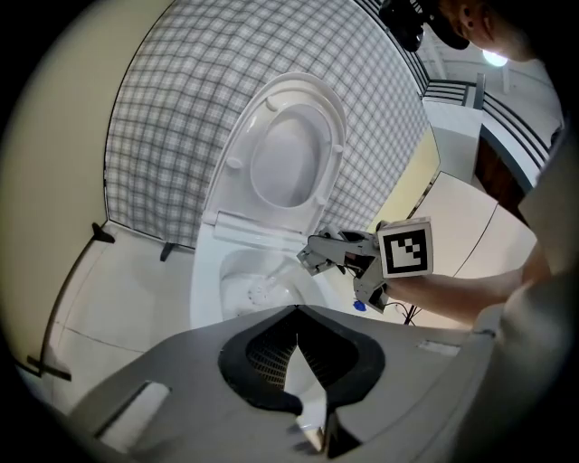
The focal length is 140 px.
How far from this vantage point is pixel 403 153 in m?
0.81

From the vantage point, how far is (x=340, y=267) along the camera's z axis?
139.9 cm

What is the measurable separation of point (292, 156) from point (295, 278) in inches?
15.73

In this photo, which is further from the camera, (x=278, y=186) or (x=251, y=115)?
(x=278, y=186)

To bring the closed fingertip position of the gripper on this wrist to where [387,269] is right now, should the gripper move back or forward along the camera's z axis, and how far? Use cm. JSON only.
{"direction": "forward", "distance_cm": 3.9}

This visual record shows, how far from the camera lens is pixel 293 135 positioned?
385mm

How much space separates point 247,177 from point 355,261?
32.0 cm

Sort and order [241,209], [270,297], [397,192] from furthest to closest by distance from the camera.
1. [397,192]
2. [270,297]
3. [241,209]

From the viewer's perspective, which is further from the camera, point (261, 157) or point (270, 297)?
point (270, 297)

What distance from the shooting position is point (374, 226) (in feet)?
3.93

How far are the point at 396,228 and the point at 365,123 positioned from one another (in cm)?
82.5

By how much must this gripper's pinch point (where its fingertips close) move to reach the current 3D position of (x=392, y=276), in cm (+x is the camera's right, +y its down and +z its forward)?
(12.0, 0.3, 3.6)

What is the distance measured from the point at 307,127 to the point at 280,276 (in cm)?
50.8

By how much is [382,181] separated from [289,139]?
0.87m

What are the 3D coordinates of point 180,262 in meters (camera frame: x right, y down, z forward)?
(-0.594, 0.167, 0.608)

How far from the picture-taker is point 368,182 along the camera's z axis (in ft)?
2.81

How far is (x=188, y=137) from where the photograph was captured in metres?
0.42

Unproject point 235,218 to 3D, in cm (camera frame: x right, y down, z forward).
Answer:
(-16.1, -3.9, 37.9)

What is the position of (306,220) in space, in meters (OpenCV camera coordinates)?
(0.055, -0.042, 0.493)

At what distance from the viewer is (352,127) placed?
59.5 centimetres

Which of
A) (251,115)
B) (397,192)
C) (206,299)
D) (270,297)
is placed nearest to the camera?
(206,299)

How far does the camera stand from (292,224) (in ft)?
1.56

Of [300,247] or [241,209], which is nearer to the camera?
[241,209]

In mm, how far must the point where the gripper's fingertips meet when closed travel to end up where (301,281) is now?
324

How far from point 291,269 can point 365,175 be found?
805mm

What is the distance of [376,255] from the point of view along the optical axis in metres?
0.16

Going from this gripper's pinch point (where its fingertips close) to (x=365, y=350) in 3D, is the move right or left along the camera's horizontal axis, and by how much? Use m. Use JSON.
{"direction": "right", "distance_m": 0.025}
